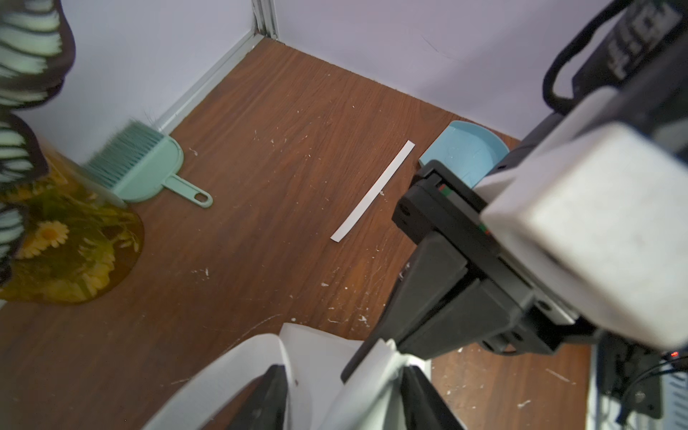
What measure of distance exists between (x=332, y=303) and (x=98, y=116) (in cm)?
42.0

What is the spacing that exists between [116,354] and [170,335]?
0.060m

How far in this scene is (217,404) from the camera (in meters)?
0.114

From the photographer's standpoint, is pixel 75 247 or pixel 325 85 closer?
pixel 75 247

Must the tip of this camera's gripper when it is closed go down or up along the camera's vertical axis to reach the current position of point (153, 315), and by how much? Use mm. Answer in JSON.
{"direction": "down", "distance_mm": 45}

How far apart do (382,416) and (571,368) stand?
38.5cm

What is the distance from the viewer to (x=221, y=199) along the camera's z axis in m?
0.368

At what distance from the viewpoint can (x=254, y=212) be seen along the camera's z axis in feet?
1.192

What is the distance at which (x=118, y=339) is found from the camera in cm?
29.0

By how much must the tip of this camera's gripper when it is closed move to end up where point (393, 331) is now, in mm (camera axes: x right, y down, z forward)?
(21, -11, 9)

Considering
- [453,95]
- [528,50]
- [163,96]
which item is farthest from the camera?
[453,95]

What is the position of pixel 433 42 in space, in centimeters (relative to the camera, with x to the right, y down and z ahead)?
(16.1, -32.6, 43.8)

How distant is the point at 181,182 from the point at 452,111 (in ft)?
1.728

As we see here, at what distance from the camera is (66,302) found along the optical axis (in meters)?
0.284

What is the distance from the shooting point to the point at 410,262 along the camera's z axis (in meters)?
0.115

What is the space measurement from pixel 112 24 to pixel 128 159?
161 millimetres

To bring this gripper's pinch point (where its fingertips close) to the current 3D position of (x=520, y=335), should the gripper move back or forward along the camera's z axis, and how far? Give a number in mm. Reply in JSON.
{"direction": "forward", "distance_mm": 31}

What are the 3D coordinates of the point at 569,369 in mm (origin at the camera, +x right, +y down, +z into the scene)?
(297, 167, 317)

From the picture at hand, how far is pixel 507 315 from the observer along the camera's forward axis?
0.098m

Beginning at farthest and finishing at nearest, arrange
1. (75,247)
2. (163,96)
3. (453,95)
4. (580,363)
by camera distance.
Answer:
(453,95)
(163,96)
(580,363)
(75,247)

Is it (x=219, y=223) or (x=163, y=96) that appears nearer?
(x=219, y=223)

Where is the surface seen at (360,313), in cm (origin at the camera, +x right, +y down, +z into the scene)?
(2.1, 9.8, 31.9)

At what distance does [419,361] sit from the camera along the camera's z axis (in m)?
0.103

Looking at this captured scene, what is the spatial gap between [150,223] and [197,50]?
0.312 metres

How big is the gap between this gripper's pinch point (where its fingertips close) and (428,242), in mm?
62

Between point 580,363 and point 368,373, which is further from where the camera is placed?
point 580,363

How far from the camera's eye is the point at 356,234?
1.183ft
